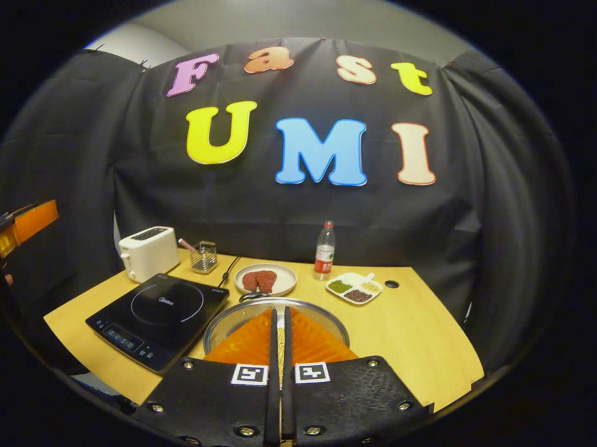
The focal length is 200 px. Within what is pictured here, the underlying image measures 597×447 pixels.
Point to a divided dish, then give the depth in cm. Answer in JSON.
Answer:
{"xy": [355, 287], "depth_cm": 59.9}

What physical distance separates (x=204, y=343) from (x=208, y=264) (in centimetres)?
42.4

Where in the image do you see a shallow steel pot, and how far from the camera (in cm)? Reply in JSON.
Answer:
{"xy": [226, 323], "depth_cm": 34.9}

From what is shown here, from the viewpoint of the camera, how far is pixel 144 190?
2.511 ft

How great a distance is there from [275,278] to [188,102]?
3.255ft

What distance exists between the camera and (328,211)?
77.2 cm

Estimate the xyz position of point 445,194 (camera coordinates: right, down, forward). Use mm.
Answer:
(642, -144, 684)

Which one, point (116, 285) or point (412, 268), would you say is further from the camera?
point (412, 268)

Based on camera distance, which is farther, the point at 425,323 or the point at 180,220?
the point at 180,220

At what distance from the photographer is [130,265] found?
468 mm

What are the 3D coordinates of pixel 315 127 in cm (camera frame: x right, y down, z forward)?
(7.8, -43.4, 71.2)

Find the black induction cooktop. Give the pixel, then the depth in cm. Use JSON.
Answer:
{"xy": [157, 310], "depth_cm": 33.3}

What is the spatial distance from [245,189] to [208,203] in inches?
7.39

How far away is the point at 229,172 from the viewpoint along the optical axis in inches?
30.53

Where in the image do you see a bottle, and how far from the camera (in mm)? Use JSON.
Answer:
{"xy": [324, 251], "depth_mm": 656}

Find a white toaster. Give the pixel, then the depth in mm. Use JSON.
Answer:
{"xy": [147, 251], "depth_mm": 498}

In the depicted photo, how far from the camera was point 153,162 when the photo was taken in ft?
2.424

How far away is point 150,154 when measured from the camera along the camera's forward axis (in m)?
0.722

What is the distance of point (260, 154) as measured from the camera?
0.753m

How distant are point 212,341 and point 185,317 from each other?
0.101 meters

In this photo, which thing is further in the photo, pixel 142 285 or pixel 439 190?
pixel 439 190

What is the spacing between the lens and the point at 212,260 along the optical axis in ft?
2.241

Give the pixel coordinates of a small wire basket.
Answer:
(204, 256)
